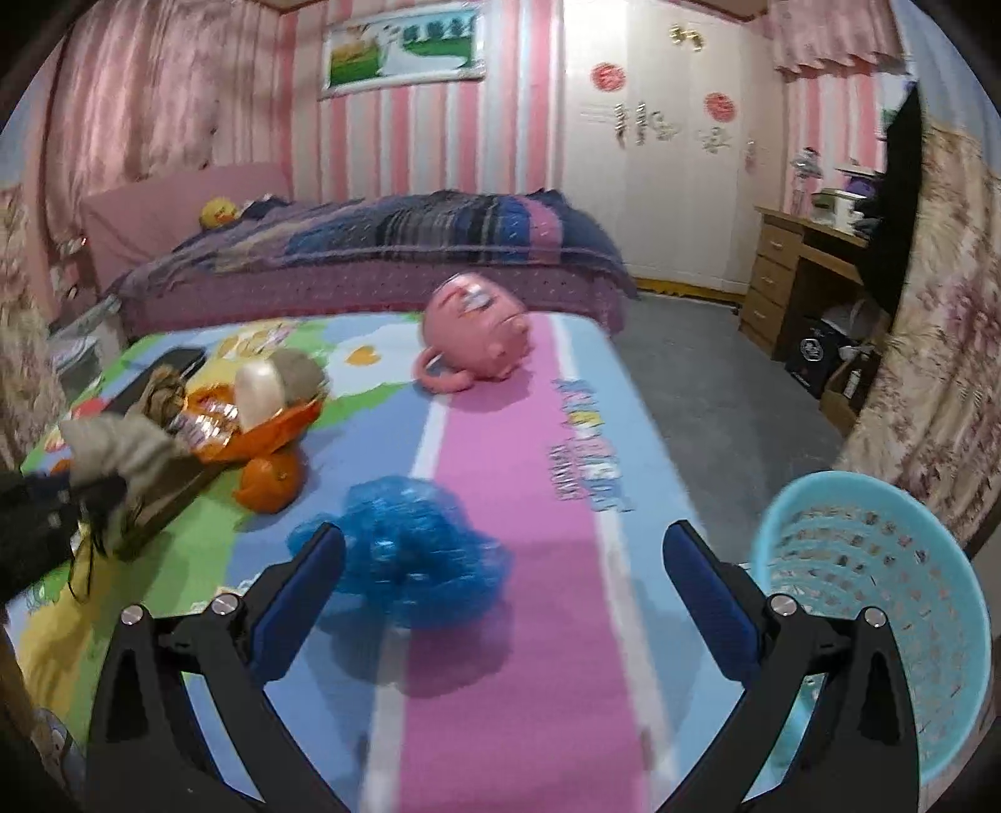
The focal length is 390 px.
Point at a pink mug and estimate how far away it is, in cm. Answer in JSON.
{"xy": [474, 326], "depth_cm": 28.7}
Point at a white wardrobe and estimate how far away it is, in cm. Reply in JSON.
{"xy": [672, 176], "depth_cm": 191.2}
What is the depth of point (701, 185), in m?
1.913
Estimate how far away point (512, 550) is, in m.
0.185
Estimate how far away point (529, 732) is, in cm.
11.0
